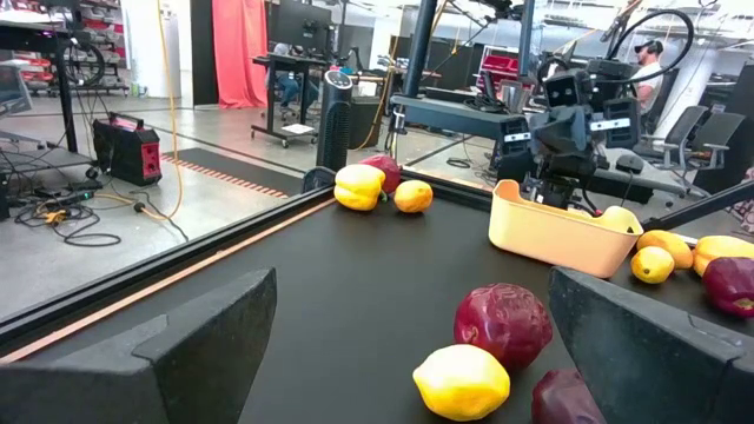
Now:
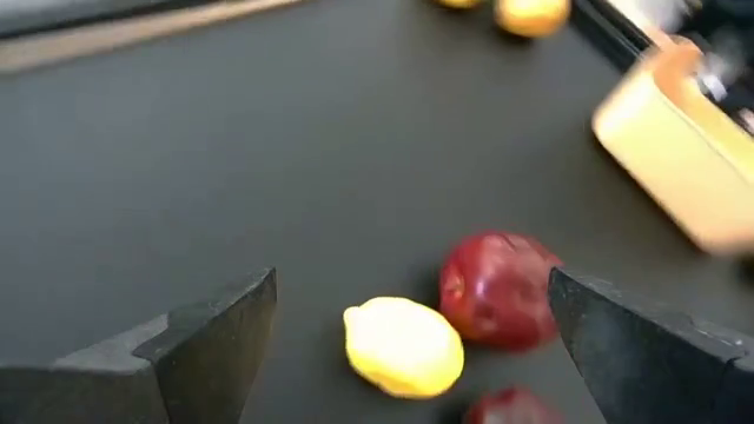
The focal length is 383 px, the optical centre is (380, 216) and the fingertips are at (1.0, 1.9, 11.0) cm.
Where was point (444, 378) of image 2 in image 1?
[501, 377]
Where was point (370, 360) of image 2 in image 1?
[445, 393]
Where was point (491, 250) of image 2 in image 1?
[478, 296]
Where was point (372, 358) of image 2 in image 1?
[446, 389]
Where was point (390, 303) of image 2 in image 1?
[439, 351]
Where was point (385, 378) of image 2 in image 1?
[463, 399]
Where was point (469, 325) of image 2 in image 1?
[494, 347]
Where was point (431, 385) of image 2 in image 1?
[497, 385]
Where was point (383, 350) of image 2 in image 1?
[452, 375]
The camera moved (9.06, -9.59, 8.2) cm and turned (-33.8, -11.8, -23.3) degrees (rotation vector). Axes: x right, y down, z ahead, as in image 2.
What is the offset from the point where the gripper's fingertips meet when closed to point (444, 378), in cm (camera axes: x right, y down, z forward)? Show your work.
Same point in image 1: (501, 377)
Lens distortion: small
Corrected for the turn = (501, 377) rotated by (33.8, 11.8, 23.3) degrees = (549, 200)
Disparity in y = 200 - 378 = -178 px
Pixels from centre = 200 - 216 = -16 px
Depth = (focal length * move down - pixels from centre * move ahead) / disparity = (383 * (-9.59) - (-16) * 8.2) / (-178) = (-3672.97 - (-131.2)) / (-178) = -3541.77 / (-178) = 19.9 cm
Right of the camera = (x - centre x) * depth / focal length = (444 - 380) * 19.9 / 383 = 3.3 cm
Down from the camera = (y - centre y) * depth / focal length = (378 - 216) * 19.9 / 383 = 8.4 cm
From the fingertips = (right, down, depth) - fingertips = (3.3, 8.4, 19.9) - (1.0, 1.9, 11.0) = (2.3, 6.5, 8.9) cm
Between the fingers? no
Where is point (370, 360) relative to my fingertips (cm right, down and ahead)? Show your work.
Same point in image 1: (445, 393)
Lens distortion: small
Corrected for the turn = (445, 393) rotated by (33.8, 11.8, 23.3) degrees = (491, 189)
Disparity in y = 189 - 360 = -171 px
Pixels from centre = 189 - 216 = -27 px
Depth = (focal length * move down - pixels from centre * move ahead) / disparity = (383 * (-9.59) - (-27) * 8.2) / (-171) = (-3672.97 - (-221.4)) / (-171) = -3451.57 / (-171) = 20.2 cm
Right of the camera = (x - centre x) * depth / focal length = (370 - 380) * 20.2 / 383 = -0.5 cm
Down from the camera = (y - centre y) * depth / focal length = (360 - 216) * 20.2 / 383 = 7.6 cm
From the fingertips = (right, down, depth) - fingertips = (-0.5, 7.6, 20.2) - (1.0, 1.9, 11.0) = (-1.5, 5.7, 9.2) cm
Between the fingers? no
